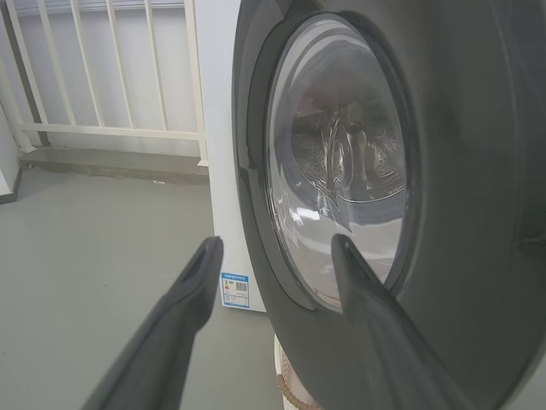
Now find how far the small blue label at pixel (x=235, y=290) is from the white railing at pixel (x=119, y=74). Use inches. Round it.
Roughly 47 in.
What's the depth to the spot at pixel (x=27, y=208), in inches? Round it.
It's 45 in away.
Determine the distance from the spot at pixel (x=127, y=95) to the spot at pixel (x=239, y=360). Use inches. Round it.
Estimated: 50 in.
